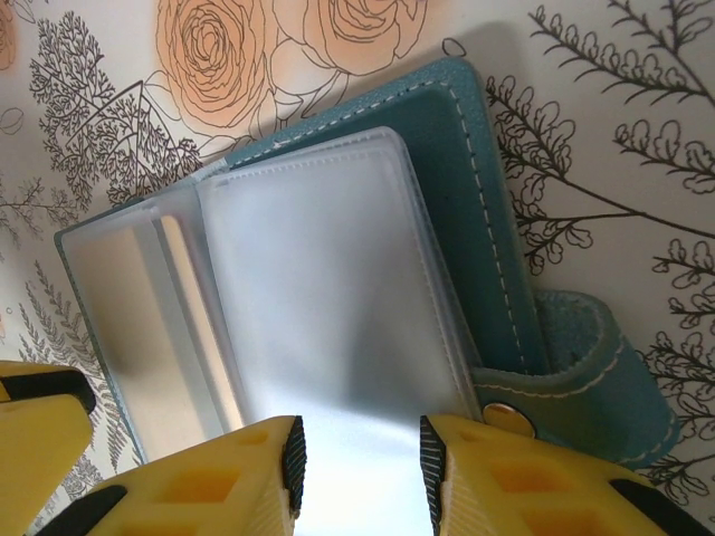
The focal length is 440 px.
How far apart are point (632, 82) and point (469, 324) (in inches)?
1.78

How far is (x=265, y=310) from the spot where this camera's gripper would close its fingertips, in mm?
36

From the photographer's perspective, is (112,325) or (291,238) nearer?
(291,238)

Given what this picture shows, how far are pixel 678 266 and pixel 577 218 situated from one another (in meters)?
0.016

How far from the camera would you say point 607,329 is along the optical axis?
0.067m

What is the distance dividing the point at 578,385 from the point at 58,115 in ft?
0.549

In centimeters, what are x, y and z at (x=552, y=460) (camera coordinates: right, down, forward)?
(3.1, 3.1, 6.9)

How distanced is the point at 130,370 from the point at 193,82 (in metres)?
0.098

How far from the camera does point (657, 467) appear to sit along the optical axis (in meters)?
0.075

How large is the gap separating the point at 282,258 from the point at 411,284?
3.1 centimetres

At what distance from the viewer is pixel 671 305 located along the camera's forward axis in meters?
0.068

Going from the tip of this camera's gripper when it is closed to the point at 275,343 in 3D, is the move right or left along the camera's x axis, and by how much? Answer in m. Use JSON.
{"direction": "left", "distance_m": 0.022}

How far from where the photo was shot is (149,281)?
12.6 centimetres

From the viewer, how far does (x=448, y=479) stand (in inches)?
2.98

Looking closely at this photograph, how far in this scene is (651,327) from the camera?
7.0 centimetres

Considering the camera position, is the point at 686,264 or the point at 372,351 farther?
the point at 372,351

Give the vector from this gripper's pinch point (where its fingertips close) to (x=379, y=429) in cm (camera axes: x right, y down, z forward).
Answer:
(0.3, 0.0, 0.3)

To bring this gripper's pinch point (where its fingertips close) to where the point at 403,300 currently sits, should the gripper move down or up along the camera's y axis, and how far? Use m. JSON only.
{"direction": "up", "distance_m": 0.029}

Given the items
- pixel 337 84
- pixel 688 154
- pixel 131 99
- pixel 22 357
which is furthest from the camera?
pixel 22 357

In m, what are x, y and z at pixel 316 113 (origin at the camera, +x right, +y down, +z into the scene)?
(-0.009, -0.032, 0.091)

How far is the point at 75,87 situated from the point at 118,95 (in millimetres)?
22

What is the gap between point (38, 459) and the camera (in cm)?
11.0

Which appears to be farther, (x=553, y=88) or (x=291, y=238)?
(x=291, y=238)

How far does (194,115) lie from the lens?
0.361ft

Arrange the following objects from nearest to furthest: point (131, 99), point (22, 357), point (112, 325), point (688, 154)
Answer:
point (688, 154), point (131, 99), point (112, 325), point (22, 357)

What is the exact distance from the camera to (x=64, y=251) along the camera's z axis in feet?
0.523

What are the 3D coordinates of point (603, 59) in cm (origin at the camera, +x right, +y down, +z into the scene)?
(3.6, -3.1, 6.4)
